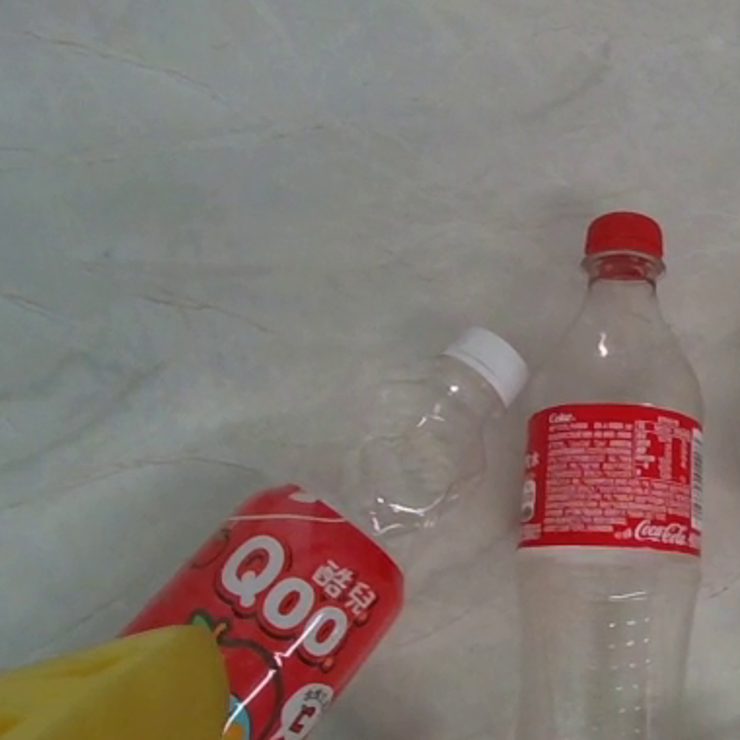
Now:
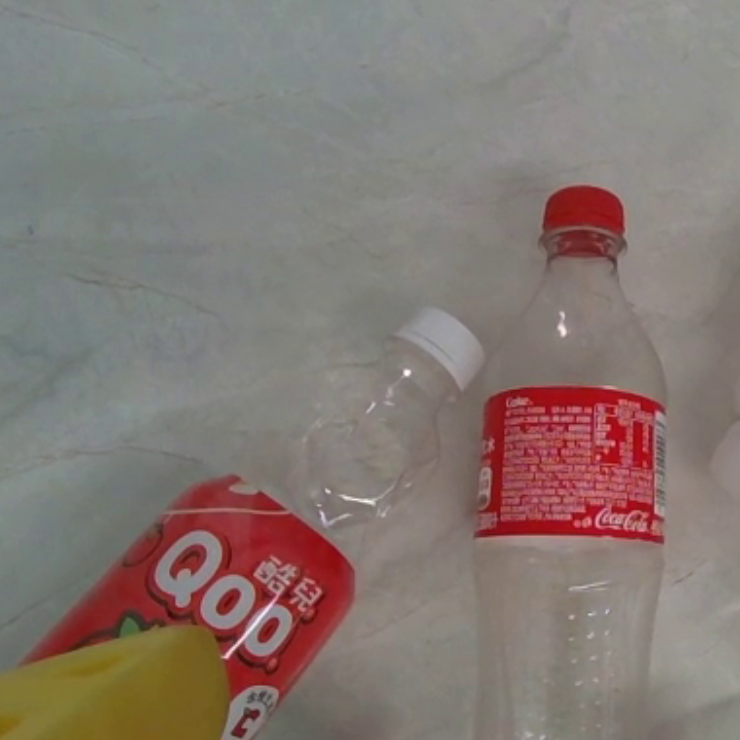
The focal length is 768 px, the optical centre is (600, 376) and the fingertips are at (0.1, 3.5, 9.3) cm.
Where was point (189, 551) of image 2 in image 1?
[254, 555]
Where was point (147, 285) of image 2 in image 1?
[212, 305]
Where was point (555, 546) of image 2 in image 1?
[596, 556]
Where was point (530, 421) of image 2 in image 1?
[573, 436]
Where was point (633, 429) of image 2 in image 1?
[672, 445]
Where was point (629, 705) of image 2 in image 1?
[667, 713]
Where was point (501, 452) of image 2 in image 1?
[544, 466]
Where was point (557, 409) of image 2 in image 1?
[599, 425]
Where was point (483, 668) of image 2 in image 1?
[526, 676]
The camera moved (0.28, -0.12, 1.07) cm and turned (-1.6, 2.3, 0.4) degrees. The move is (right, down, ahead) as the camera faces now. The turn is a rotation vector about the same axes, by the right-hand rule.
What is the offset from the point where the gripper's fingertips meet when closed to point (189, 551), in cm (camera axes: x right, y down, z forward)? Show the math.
Match in image 1: (254, 555)
Lens distortion: small
Without the rotation = (254, 555) rotated by (1.6, -2.3, -0.4) degrees = (220, 538)
Disparity in x = 220 - 189 = 31 px
Pixels from centre = 220 - 600 = -380 px
Depth = (focal length × move right - pixels from centre × move ahead) / disparity = (768 × 0.28 - (-380) × 1.07) / 31 = (215.04 - (-406.6)) / 31 = 621.64 / 31 = 20.1 cm
Right of the camera = (x - centre x) × depth / focal length = (189 - 600) × 20.1 / 768 = -10.8 cm
Down from the camera = (y - centre y) × depth / focal length = (551 - 376) × 20.1 / 768 = 4.6 cm
Offset = (right, down, depth) - fingertips = (-10.8, 4.6, 20.1) - (0.1, 3.5, 9.3) = (-10.9, 1.1, 10.8) cm
If I closed now, would that point be between the fingertips? no
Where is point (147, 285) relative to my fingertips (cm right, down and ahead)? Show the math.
Match in image 1: (212, 305)
Lens distortion: small
Without the rotation = (212, 305) rotated by (1.6, -2.3, -0.4) degrees = (171, 284)
Disparity in x = 171 - 147 = 24 px
Pixels from centre = 171 - 600 = -429 px
Depth = (focal length × move right - pixels from centre × move ahead) / disparity = (768 × 0.28 - (-429) × 1.07) / 24 = (215.04 - (-459.03)) / 24 = 674.07 / 24 = 28.1 cm
Right of the camera ≈ -16.8 cm
Down from the camera ≈ -3.4 cm
Offset = (right, down, depth) - fingertips = (-16.8, -3.4, 28.1) - (0.1, 3.5, 9.3) = (-16.9, -6.9, 18.8) cm
If I closed now, would that point be between the fingertips? no
